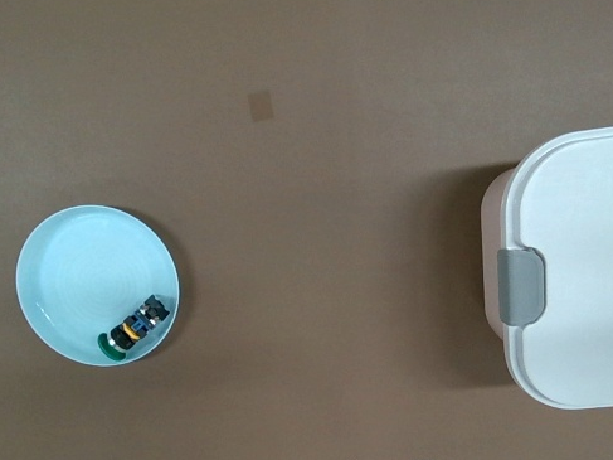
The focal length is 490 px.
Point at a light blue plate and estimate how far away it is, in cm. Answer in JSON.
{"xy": [91, 261], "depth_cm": 56.0}
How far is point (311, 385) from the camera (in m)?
0.587
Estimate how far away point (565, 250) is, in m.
0.400
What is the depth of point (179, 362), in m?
0.585
